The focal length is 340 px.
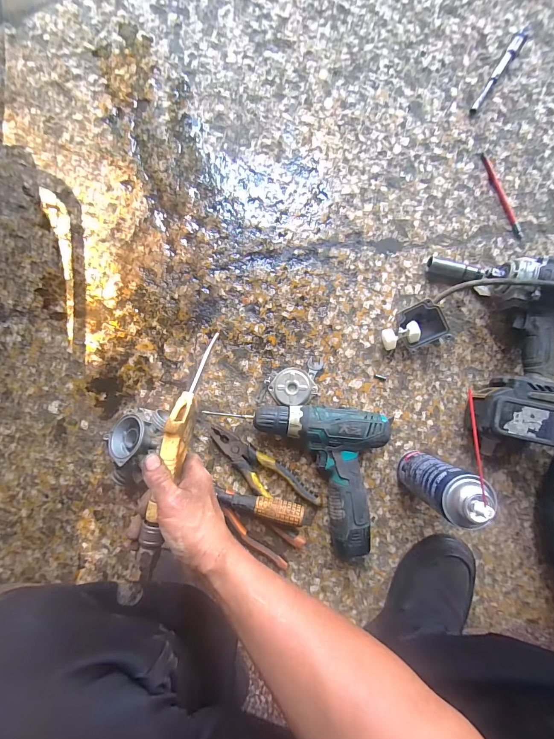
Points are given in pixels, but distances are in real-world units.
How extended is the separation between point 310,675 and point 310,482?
26.3 centimetres

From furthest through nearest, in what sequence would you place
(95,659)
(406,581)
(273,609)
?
(406,581)
(273,609)
(95,659)

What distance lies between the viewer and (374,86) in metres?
0.524

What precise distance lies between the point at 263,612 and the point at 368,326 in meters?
0.385

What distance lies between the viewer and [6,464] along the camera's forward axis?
20.24 inches

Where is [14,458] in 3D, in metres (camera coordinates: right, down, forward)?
(-0.402, 0.137, 0.515)

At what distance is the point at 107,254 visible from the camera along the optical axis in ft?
1.719

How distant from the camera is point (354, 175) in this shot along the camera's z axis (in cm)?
52.2

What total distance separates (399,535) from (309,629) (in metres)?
0.278

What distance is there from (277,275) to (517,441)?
43.5 centimetres

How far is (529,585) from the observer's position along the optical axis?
0.487 meters

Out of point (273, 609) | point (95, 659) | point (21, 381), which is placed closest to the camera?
point (95, 659)

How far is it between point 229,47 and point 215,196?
23.7 centimetres

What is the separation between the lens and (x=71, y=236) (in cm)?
52.5

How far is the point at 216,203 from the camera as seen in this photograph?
52.5cm

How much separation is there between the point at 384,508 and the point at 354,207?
0.459 m

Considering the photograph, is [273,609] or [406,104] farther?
[406,104]

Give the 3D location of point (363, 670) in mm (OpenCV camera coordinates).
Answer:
(62, 218, 244)

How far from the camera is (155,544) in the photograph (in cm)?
35.0

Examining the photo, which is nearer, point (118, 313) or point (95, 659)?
point (95, 659)

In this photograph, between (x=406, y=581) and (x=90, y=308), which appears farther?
(x=90, y=308)

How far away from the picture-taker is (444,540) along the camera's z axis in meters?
0.466

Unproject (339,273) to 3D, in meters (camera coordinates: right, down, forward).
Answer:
(0.096, -0.147, 0.518)
